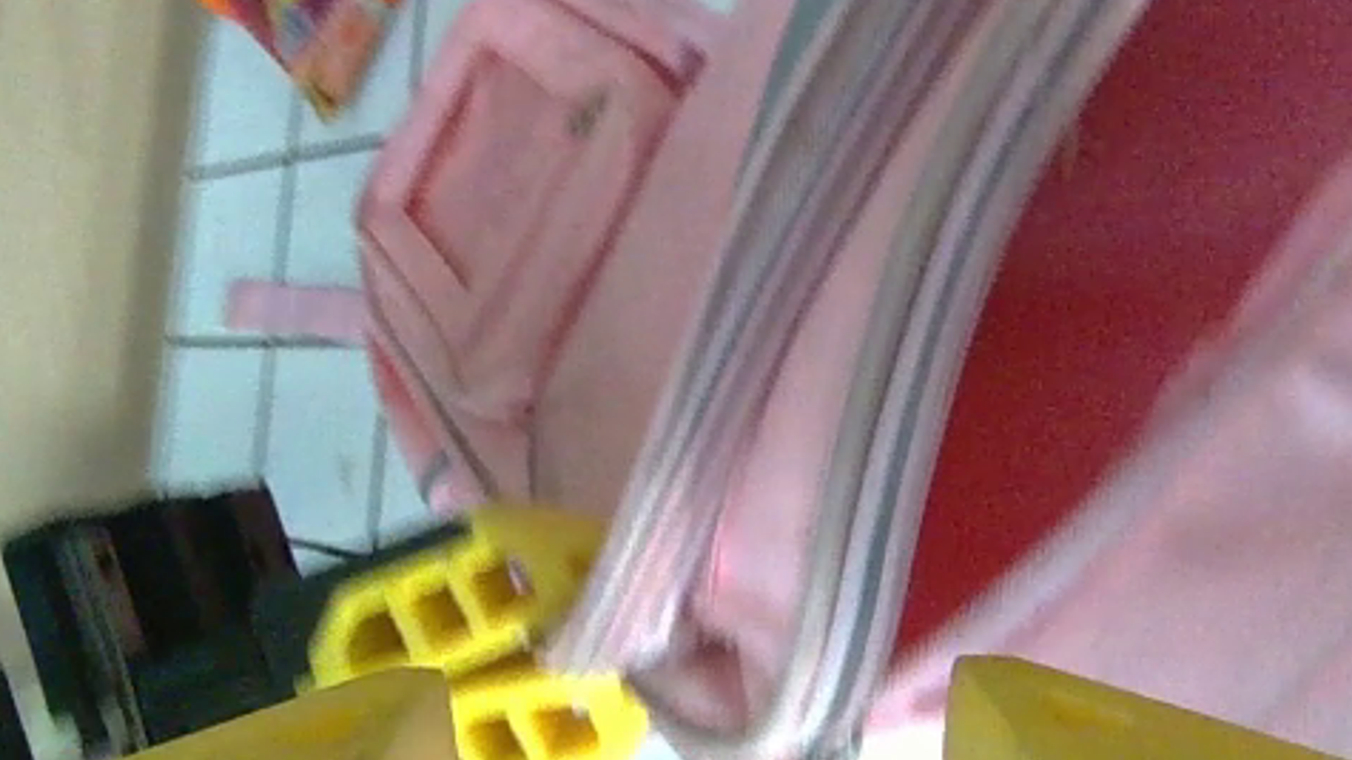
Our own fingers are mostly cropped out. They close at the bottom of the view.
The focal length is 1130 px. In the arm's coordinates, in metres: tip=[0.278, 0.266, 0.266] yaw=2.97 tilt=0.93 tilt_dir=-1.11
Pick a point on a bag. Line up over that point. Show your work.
Bag: pixel (1031, 112)
Going straight down, the gripper lands at: (1107, 655)
Gap right in the picture ≈ 0.015 m (measured in the arm's xy plane; from this camera angle, the point appears left of the landing spot)
Gap up in the picture ≈ 0.067 m
Picture right, in the arm's axes = (cos(yaw), sin(yaw)) = (cos(2.97), sin(2.97)) = (-0.985, 0.171)
Picture up, in the arm's axes = (-sin(yaw), cos(yaw)) = (-0.171, -0.985)
Move = gap right × picture right + gap up × picture up = 0.015 × (-0.985, 0.171) + 0.067 × (-0.171, -0.985) = (-0.026, -0.063) m
Target = tip + move = (0.278, 0.266) + (-0.026, -0.063) = (0.252, 0.203) m
Distance to move = √((-0.026)² + (-0.063)²) = 0.068 m
Lined up before the move (within 0.02 m)? 0.068 ≥ 0.02, so no
